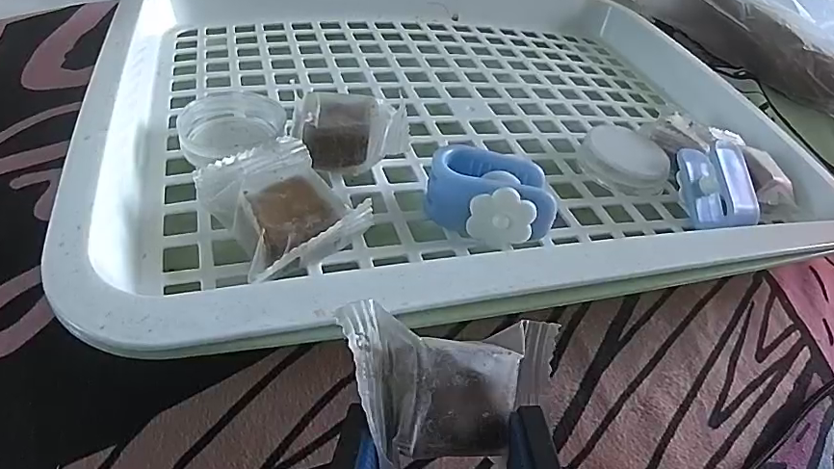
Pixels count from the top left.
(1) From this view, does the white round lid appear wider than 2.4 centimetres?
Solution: Yes.
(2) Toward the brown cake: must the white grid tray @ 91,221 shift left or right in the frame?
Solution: Right.
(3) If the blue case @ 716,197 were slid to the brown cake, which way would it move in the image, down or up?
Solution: Down.
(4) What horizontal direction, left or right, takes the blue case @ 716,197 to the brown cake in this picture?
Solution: Left.
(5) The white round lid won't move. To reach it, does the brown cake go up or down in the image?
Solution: Up.
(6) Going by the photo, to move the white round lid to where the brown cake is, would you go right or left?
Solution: Left.
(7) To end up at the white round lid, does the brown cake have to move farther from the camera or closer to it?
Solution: Farther.
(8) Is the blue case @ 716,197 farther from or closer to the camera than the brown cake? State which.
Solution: Farther.
